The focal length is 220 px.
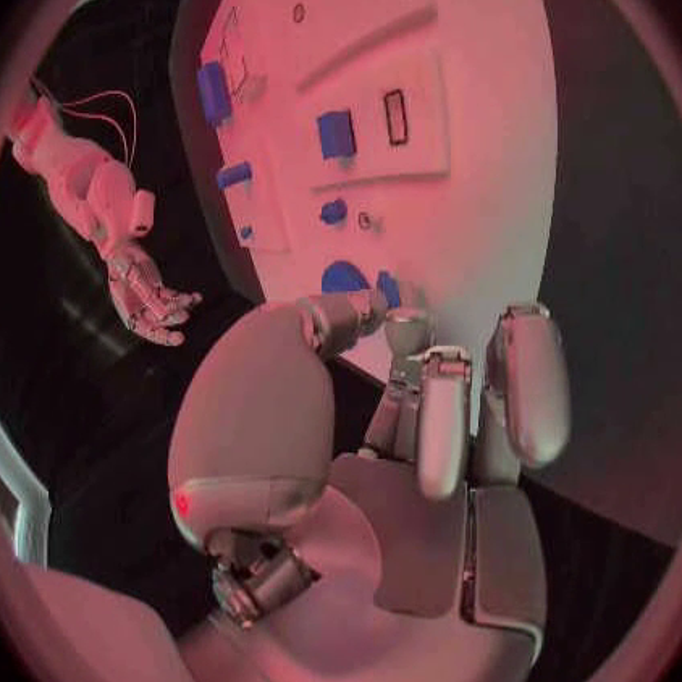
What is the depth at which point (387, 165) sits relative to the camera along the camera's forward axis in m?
0.108

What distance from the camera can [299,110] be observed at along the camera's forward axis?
0.437 feet

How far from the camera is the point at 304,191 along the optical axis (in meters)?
0.176

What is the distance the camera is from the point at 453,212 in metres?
0.103

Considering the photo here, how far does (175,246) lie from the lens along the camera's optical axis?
1.574ft

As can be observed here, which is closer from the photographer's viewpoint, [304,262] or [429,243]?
[429,243]

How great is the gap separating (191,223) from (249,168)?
1.430ft

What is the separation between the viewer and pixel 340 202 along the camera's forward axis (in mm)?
151

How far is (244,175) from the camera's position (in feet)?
0.642

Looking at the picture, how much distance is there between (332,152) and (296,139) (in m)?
0.069

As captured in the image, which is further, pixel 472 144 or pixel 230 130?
pixel 230 130

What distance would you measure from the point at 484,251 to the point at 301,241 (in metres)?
0.171

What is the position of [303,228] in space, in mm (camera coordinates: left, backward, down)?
(38, -204, -88)

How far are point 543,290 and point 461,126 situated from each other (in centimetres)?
8.0

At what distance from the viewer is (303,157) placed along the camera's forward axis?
0.155 m

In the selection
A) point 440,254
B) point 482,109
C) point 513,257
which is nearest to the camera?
point 482,109

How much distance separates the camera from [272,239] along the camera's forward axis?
24.1 centimetres

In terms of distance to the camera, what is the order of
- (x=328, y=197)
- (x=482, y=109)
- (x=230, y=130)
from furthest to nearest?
(x=230, y=130) > (x=328, y=197) > (x=482, y=109)

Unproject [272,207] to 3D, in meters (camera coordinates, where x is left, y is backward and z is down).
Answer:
(0.074, -0.211, -0.113)

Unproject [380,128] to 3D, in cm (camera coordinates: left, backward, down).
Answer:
(-2.1, -9.8, -9.5)

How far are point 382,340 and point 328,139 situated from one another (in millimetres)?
137

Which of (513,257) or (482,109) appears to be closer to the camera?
(482,109)

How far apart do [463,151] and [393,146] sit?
3.8 centimetres
